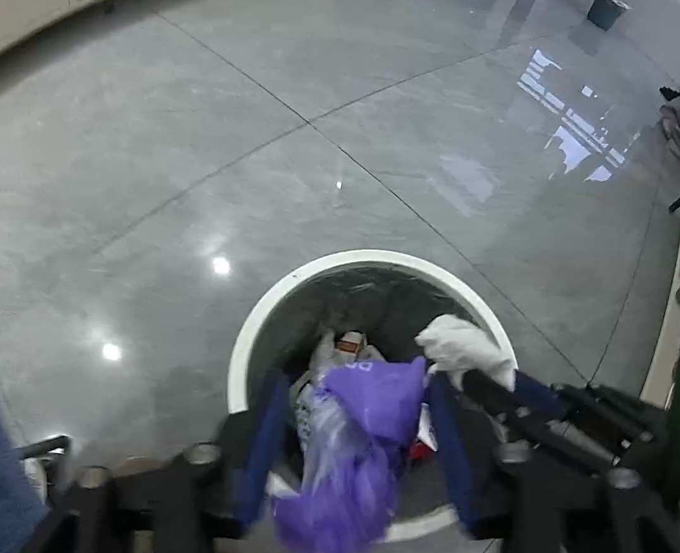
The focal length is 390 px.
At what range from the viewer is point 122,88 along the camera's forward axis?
76.8 cm

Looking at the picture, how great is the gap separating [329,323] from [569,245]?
2.092 feet

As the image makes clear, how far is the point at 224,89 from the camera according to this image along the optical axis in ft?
2.641

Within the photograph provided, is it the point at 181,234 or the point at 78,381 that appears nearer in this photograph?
the point at 78,381

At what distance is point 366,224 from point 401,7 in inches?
42.94

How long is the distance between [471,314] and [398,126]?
619mm

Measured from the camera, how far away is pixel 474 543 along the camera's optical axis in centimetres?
45.4

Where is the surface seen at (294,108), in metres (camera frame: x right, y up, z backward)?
(-0.105, 0.375, -0.804)

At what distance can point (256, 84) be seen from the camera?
828 mm

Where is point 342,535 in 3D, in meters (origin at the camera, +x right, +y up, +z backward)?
(0.000, -0.065, -0.081)

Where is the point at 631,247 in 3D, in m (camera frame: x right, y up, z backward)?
(0.770, 0.079, -0.809)

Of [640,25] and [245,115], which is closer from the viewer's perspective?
[245,115]

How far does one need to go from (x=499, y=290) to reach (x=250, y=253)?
1.457ft

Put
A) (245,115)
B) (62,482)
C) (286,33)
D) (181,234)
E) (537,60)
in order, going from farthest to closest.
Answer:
(537,60), (286,33), (245,115), (181,234), (62,482)

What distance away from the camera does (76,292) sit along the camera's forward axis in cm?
53.4

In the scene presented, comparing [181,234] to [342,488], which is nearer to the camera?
[342,488]

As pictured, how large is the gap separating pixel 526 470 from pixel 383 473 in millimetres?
37

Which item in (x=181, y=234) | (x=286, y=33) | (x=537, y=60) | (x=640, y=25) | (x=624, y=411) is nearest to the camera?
(x=624, y=411)

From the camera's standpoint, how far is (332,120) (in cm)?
80.2

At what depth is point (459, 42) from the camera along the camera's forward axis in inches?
44.76

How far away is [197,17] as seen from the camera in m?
0.964

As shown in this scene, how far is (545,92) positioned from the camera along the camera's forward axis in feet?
3.598

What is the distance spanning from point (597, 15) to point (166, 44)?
292.0 centimetres
